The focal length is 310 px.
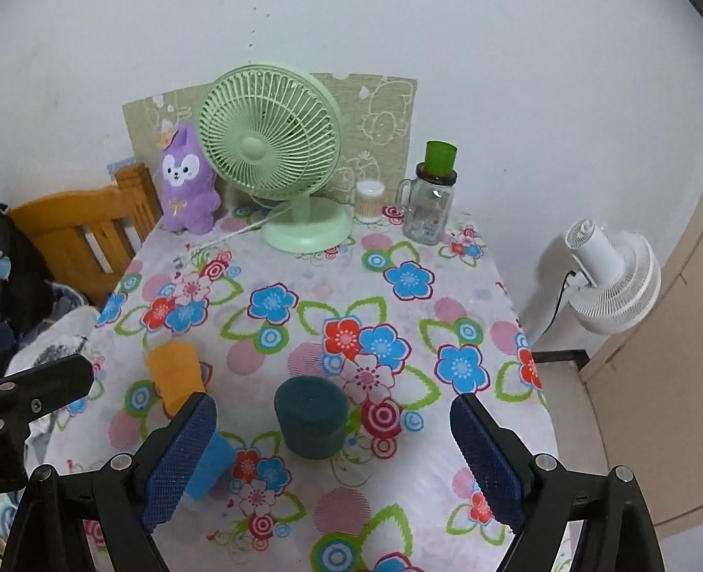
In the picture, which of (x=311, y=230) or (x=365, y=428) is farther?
(x=311, y=230)

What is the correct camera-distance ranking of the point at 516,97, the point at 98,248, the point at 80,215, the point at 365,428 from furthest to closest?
1. the point at 98,248
2. the point at 80,215
3. the point at 516,97
4. the point at 365,428

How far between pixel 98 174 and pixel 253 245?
477 mm

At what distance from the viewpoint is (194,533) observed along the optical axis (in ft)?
0.734

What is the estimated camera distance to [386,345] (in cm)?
41.6

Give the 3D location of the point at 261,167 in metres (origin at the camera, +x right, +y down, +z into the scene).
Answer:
(-0.118, -0.161, 0.388)

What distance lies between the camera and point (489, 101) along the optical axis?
19.76 inches

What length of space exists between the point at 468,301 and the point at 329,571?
42.3 centimetres

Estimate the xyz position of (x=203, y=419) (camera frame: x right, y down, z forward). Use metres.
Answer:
(-0.052, 0.047, 0.095)

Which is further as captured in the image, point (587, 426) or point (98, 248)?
point (587, 426)

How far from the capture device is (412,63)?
1.508 feet

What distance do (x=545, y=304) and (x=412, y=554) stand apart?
935 millimetres

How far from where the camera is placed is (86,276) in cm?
71.9

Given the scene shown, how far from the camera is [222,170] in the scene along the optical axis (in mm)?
410

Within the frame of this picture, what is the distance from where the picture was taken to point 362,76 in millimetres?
480

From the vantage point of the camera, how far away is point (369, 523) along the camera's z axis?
0.833ft

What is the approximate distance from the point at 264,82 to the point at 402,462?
18.35 inches

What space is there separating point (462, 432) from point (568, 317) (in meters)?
1.230

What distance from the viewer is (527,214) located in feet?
2.248

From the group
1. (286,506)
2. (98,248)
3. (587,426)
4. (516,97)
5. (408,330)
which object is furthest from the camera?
(587,426)

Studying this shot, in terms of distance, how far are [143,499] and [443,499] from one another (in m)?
0.320

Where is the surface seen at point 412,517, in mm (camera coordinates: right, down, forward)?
(69, 238, 258)

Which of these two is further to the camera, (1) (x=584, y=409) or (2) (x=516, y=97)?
(1) (x=584, y=409)
